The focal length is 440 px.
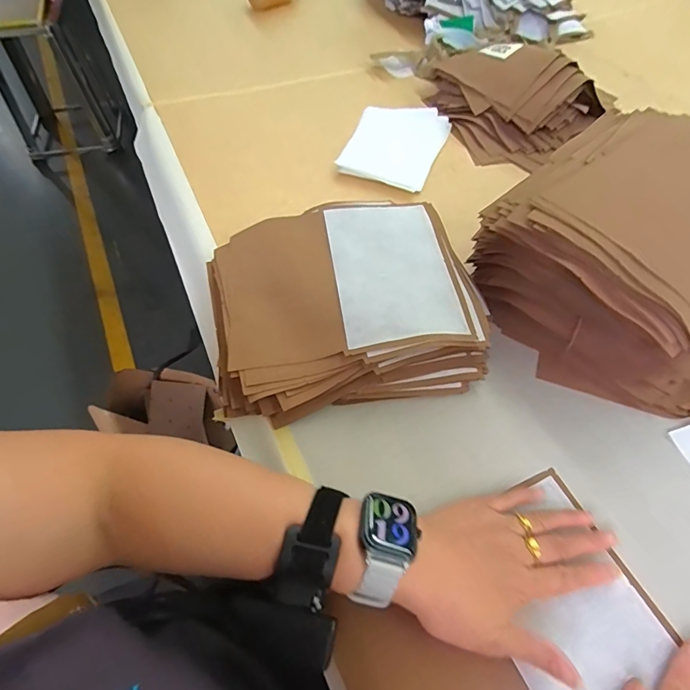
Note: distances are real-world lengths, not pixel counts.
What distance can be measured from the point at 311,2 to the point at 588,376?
97.0 cm

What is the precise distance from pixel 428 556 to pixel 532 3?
0.96 metres

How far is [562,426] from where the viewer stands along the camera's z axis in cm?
40.3

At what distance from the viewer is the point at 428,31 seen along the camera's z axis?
805 mm

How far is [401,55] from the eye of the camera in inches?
30.73

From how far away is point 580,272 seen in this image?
0.36m

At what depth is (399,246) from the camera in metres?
0.44

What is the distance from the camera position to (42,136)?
1909 mm

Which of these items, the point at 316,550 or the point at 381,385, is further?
the point at 381,385

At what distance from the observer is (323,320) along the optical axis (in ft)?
1.31

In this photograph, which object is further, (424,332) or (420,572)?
(424,332)

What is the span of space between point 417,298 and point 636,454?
0.775 ft

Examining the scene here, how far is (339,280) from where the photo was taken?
0.42 meters

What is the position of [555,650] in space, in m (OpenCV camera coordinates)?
(0.138, 0.200, 0.289)

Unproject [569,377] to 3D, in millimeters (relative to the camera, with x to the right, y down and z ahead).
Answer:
(221, 32, 433)

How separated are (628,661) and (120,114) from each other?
2.30m

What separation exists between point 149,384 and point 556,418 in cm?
77.0

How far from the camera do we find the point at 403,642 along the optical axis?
0.30 metres

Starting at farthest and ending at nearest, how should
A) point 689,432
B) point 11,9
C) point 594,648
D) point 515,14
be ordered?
1. point 11,9
2. point 515,14
3. point 689,432
4. point 594,648

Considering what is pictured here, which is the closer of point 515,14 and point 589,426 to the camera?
point 589,426

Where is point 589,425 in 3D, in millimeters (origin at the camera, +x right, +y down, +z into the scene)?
(224, 73, 404)

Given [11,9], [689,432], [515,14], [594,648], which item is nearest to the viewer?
[594,648]
